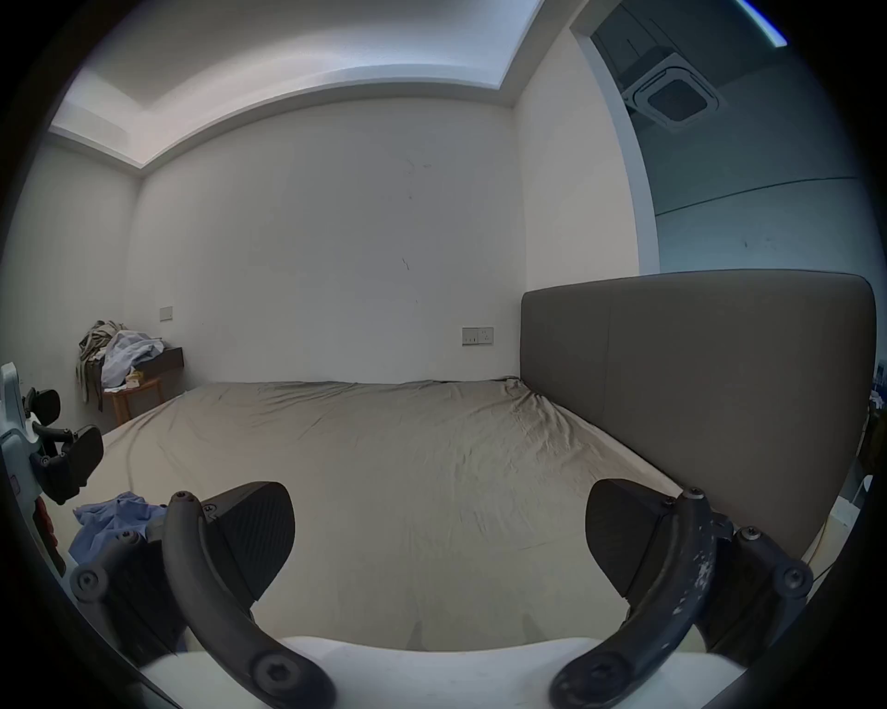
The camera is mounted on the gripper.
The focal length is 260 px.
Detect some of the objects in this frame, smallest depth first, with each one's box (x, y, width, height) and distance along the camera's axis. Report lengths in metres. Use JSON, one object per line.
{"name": "white light switch", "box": [462, 328, 16, 18], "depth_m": 1.414}
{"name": "white wall socket", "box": [462, 327, 31, 19], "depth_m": 1.419}

